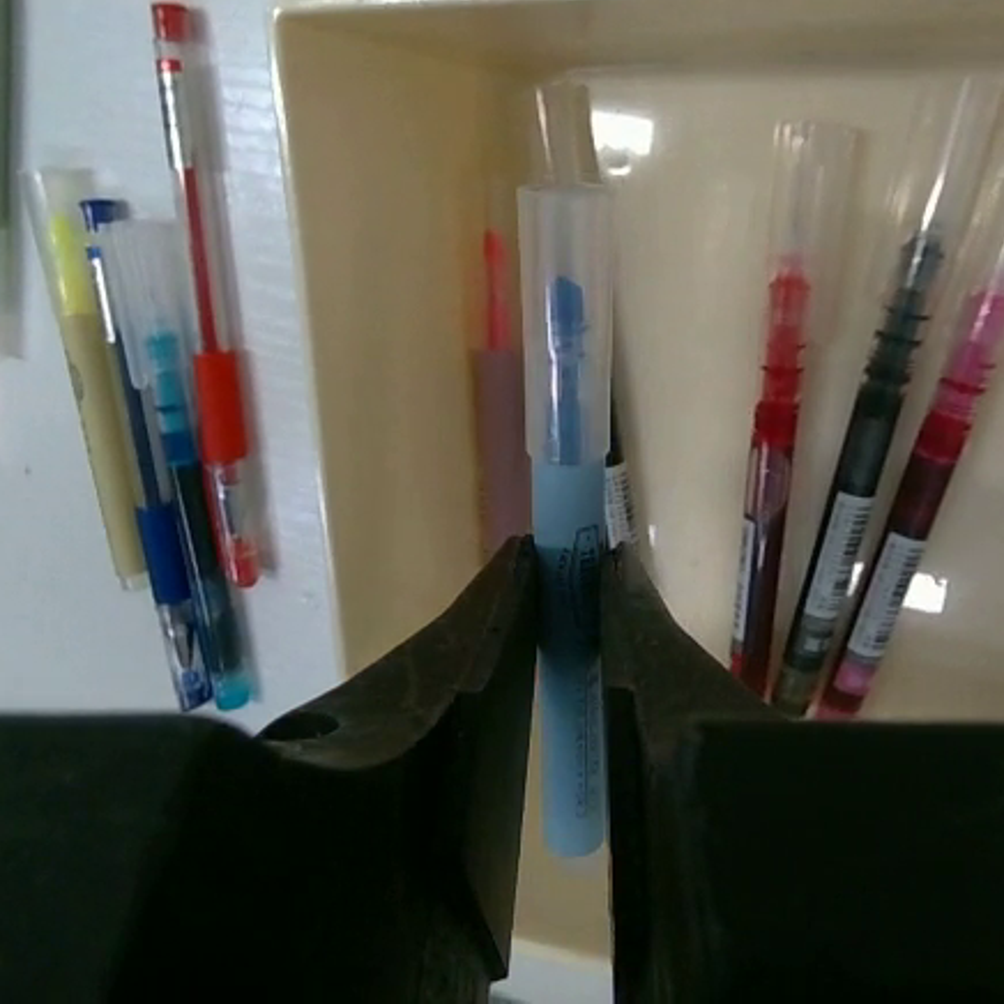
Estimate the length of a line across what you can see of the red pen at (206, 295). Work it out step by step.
Real span ≈ 14.9 cm
Endpoints: (172, 3), (240, 586)
Span in pixels = √((240 - 172)² + (586 - 3)²) = 587 px
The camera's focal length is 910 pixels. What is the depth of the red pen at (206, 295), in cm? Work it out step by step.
Depth = focal length · real span / span in pixels = 910 · 14.9 / 587 = 23.1 cm
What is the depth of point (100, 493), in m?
0.26
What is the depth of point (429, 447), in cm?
19.1
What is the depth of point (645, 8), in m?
0.13
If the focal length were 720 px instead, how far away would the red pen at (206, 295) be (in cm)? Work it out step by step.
Depth = focal length · real span / span in pixels = 720 · 14.9 / 587 = 18.3 cm
